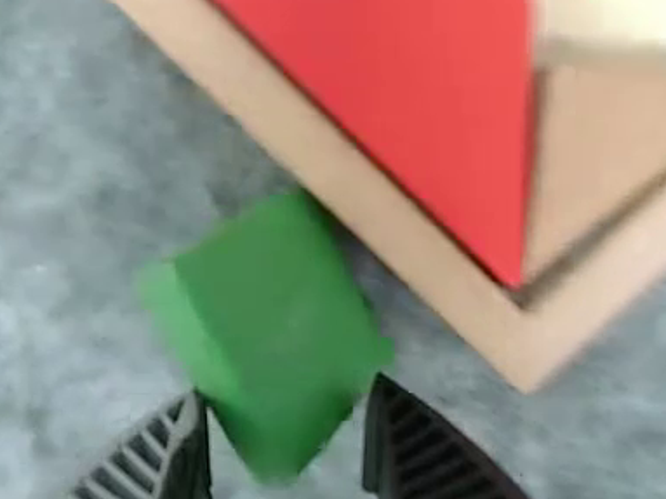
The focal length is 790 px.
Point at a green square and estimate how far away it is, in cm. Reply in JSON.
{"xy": [266, 332], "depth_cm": 11.3}
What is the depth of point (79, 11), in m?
0.119
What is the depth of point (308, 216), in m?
0.118
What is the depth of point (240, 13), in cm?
11.1
